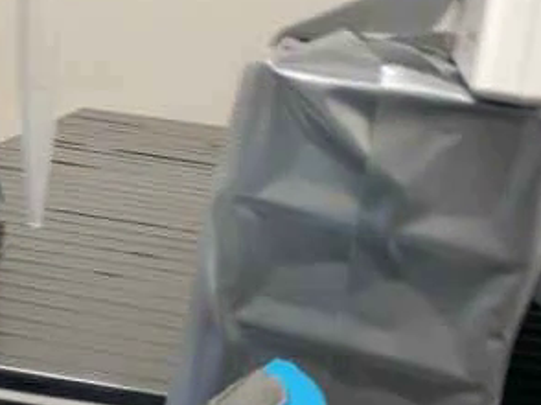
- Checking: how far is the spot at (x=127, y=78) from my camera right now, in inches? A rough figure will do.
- 33 in
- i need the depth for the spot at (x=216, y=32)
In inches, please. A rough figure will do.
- 33 in
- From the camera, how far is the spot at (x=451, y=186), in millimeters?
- 205 mm
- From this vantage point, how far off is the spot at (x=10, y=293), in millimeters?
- 332 mm
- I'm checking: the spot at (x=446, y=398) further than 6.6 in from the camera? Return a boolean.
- true
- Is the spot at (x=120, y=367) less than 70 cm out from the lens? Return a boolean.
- true
